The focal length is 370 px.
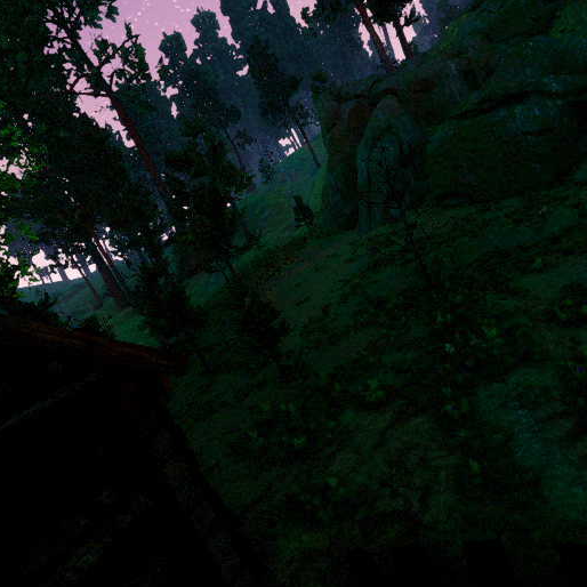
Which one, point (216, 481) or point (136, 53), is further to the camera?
point (136, 53)

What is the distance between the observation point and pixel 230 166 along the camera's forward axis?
145ft

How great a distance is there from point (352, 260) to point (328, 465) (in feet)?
54.4

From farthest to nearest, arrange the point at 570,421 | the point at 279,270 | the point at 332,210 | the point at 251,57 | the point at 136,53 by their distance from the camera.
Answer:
the point at 251,57, the point at 136,53, the point at 332,210, the point at 279,270, the point at 570,421

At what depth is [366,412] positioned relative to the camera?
810 centimetres

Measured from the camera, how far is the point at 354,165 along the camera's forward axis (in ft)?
101

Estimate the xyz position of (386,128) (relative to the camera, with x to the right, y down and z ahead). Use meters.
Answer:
(6.81, -12.10, 27.68)

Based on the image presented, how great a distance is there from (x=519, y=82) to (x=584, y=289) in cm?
1278

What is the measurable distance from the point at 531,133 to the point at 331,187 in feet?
55.9

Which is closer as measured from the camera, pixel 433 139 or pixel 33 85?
pixel 433 139

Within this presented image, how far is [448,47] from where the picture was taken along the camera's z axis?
103 feet

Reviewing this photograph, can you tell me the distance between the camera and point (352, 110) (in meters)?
31.6

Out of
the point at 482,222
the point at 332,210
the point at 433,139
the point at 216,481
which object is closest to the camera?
the point at 216,481

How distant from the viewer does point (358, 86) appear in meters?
32.5

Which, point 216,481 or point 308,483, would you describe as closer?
point 308,483

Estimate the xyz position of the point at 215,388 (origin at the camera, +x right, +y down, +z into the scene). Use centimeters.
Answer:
(-333, 405, 1519)

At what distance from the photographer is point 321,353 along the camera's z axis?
44.1 ft

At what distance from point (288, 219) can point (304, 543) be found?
44.6 metres

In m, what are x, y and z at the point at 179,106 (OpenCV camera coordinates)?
(-24.95, -40.57, 81.11)

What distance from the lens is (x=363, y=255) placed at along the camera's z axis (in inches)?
874

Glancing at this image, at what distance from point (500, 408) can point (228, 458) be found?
613 centimetres

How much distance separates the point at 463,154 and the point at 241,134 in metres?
60.4

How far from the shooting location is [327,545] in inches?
201
